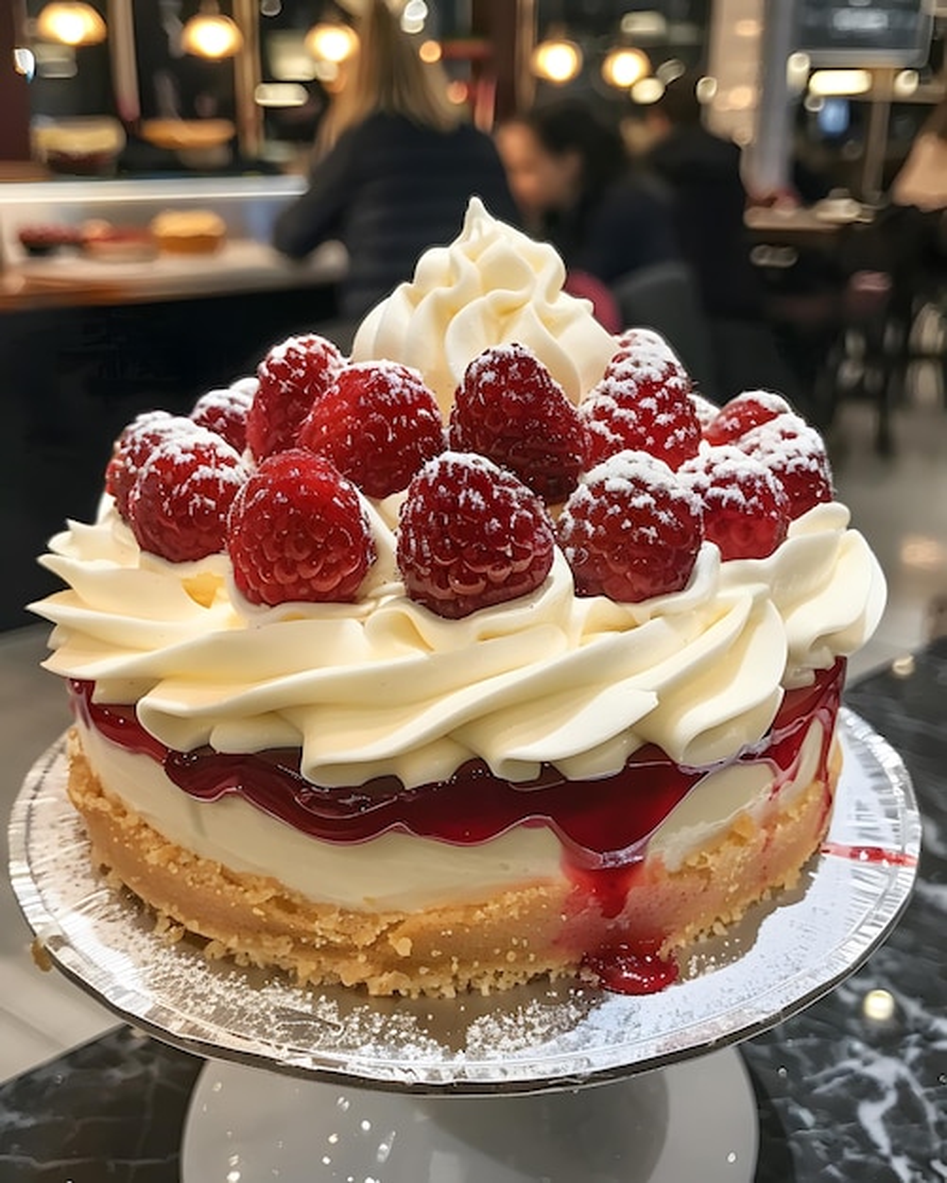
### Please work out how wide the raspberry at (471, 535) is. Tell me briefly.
Maybe 1.0 inches.

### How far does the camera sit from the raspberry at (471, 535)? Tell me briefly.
Maybe 12.2 inches.

